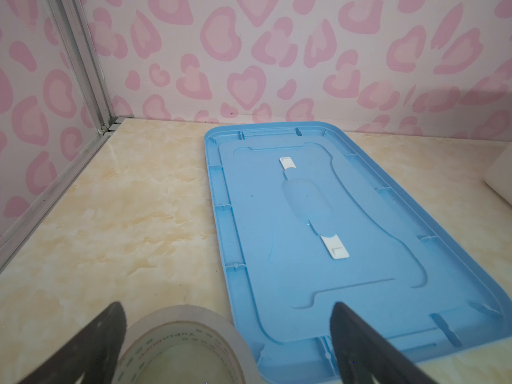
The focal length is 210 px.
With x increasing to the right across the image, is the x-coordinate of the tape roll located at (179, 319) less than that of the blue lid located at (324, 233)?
Yes.
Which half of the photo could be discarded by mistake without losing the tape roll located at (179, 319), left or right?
Right.
